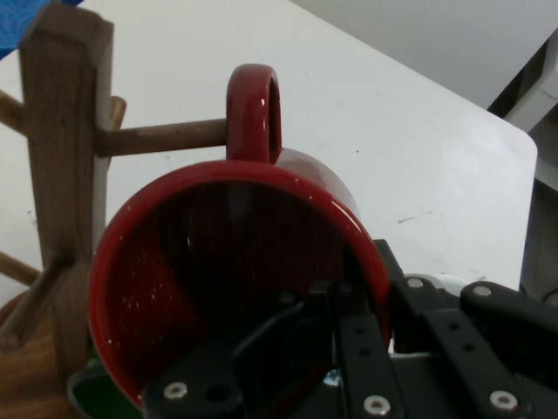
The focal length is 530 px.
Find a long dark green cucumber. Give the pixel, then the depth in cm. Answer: I'd need a view that shows the long dark green cucumber, and this one doesn't.
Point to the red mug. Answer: (x=235, y=280)
